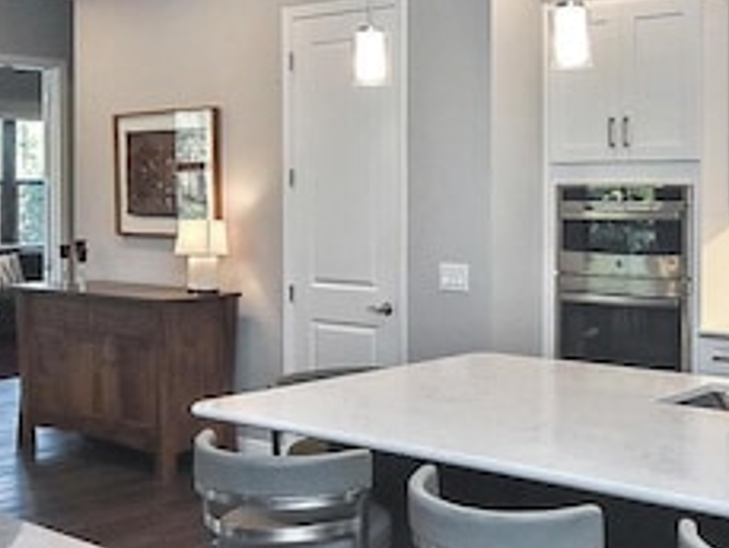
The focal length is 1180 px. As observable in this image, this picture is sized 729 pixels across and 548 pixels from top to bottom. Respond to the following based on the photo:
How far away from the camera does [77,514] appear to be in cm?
561

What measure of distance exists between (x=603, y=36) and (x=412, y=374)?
7.05 feet

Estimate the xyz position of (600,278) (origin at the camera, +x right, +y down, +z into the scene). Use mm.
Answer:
(1034, 21, 5092)

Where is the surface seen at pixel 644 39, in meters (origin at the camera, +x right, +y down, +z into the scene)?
(1.20, -1.01, 4.93)

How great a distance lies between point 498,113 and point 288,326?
5.61 ft

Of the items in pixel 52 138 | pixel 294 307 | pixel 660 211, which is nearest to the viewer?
pixel 660 211

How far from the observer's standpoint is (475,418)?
9.56 ft

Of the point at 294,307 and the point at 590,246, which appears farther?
the point at 294,307

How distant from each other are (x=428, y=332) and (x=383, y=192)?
2.32 feet

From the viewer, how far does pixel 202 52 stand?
667 cm

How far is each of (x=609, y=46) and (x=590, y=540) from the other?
3.23 meters

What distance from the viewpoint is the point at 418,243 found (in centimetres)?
553

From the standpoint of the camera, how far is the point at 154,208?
7.07 meters

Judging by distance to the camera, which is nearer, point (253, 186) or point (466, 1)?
point (466, 1)

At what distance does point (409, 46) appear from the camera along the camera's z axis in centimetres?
552

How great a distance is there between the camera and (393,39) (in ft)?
18.3

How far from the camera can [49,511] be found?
5687 mm

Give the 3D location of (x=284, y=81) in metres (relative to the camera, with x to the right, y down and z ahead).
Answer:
(-0.39, -0.99, 6.15)

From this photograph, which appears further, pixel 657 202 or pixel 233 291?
pixel 233 291

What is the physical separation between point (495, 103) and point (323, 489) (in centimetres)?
278

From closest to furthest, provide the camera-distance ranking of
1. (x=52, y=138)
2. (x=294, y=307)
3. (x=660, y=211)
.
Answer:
(x=660, y=211) → (x=294, y=307) → (x=52, y=138)

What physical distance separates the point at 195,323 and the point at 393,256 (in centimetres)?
120

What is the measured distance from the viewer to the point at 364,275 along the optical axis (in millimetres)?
5782
